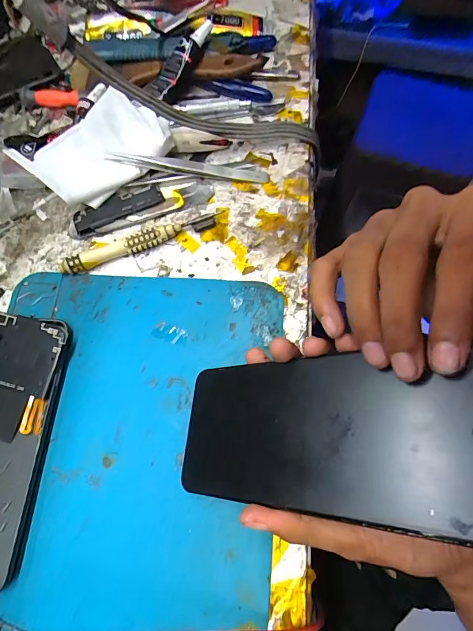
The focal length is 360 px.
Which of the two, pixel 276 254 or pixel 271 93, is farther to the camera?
pixel 271 93

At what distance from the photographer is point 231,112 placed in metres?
0.33

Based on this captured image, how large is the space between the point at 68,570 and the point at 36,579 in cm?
1.8

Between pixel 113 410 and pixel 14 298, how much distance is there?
117 millimetres

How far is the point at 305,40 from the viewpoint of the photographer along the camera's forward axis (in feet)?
1.21

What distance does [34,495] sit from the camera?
21.8 centimetres

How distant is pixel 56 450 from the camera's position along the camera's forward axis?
0.23m

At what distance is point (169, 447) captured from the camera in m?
0.22

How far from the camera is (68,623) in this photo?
0.623 ft

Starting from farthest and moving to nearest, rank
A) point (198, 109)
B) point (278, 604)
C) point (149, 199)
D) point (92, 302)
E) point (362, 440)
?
1. point (198, 109)
2. point (149, 199)
3. point (92, 302)
4. point (278, 604)
5. point (362, 440)

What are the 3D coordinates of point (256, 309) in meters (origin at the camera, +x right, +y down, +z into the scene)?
(0.015, -0.003, 0.254)

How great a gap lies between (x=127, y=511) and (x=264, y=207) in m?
0.24

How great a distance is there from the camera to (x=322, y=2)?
2.776 feet

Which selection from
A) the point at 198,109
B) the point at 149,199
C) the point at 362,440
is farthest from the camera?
the point at 198,109

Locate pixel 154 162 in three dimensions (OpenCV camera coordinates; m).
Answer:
(-0.064, -0.119, 0.295)

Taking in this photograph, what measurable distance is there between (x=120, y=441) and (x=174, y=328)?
3.24 inches

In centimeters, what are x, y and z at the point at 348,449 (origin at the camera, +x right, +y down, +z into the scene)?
(4.8, 5.8, 14.8)

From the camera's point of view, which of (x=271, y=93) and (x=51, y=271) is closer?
(x=51, y=271)

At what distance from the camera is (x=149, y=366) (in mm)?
245

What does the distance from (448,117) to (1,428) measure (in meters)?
1.18

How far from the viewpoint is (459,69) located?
2.884 feet

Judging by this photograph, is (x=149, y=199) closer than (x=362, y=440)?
No

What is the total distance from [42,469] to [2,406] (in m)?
0.05
